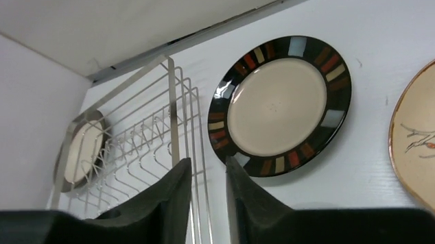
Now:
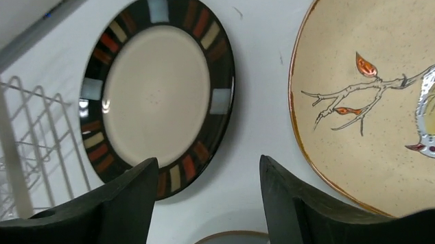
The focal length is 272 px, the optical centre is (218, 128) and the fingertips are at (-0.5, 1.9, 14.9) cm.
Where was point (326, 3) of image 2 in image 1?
out of view
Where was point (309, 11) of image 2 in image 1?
[420, 71]
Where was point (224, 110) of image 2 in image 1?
[334, 125]
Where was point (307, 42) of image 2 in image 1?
[414, 91]
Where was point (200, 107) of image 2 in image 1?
[312, 120]
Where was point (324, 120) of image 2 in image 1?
[414, 148]
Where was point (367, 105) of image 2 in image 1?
out of view
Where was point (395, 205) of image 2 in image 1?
out of view
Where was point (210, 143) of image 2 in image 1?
[317, 145]
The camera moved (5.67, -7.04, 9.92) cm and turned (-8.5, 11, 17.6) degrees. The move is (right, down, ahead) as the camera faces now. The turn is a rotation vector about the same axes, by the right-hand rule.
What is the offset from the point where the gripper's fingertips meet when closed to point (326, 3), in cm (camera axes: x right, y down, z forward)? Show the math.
Match in image 1: out of view, so can't triangulate
Depth ≈ 20.6 cm
Right of the camera ≈ 8.3 cm
Down from the camera ≈ -9.6 cm
Offset = (right, down, depth) − fingertips = (8.3, -9.6, 20.6) − (-0.5, 1.9, 14.9) = (8.8, -11.5, 5.7) cm
Between the fingers? no
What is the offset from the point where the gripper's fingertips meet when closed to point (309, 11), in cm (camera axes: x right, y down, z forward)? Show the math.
Match in image 1: (420, 71)
Lens distortion: small, but the shift is too small to rely on once the turn is undone
Depth ≈ 20.8 cm
Right of the camera = (x − centre x) × depth / focal length = (309 − 218) × 20.8 / 272 = 7.0 cm
Down from the camera = (y − centre y) × depth / focal length = (11 − 128) × 20.8 / 272 = -8.9 cm
Offset = (right, down, depth) − fingertips = (7.0, -8.9, 20.8) − (-0.5, 1.9, 14.9) = (7.5, -10.8, 5.9) cm
Between the fingers? no
